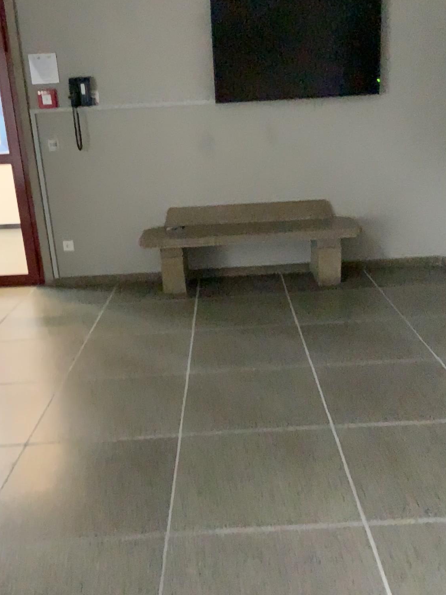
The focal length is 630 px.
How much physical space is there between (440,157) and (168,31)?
2.28m

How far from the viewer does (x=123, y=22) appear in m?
4.89

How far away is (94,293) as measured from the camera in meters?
5.01

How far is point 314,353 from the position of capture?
365 centimetres

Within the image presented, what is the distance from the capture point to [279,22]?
15.5ft

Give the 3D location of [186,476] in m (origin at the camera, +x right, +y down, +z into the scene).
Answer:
(-0.14, 0.71, 2.52)

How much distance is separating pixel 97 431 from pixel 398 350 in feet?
5.76

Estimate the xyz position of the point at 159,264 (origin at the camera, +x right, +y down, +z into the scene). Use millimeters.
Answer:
(-495, -260, 4990)

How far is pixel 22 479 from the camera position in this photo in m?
2.56

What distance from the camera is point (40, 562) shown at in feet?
6.83

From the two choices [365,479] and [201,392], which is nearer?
[365,479]

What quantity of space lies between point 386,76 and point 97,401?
3.41 m

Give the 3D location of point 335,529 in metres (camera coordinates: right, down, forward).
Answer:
(0.39, 0.79, 2.15)

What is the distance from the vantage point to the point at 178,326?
4.18m

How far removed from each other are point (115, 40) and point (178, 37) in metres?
0.49

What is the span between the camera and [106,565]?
6.74ft

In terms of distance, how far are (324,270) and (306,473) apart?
2417 millimetres

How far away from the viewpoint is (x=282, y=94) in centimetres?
487

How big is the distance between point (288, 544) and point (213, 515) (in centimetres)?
31
